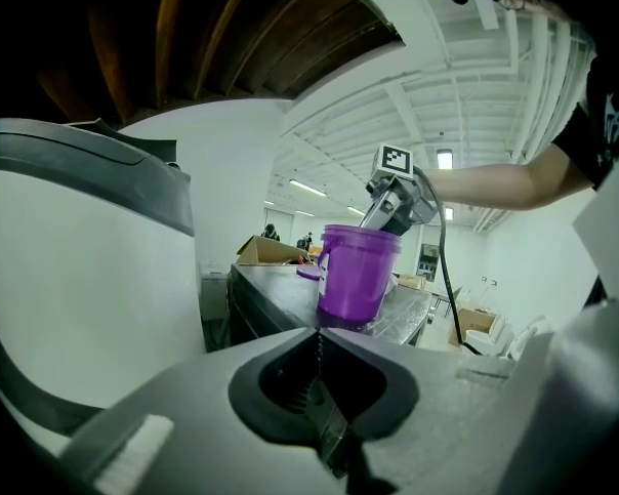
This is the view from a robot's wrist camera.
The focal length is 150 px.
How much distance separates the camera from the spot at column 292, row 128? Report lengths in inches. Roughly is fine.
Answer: 68 in.
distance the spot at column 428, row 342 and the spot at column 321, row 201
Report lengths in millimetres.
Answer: 4354 mm.
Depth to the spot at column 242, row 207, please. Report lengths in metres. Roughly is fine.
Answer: 1.39 m.
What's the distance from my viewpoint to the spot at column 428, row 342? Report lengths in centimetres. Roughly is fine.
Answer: 184 cm.
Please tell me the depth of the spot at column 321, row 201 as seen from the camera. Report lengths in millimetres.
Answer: 4643 mm.
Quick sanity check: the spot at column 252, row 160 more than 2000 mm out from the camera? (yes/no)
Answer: No.
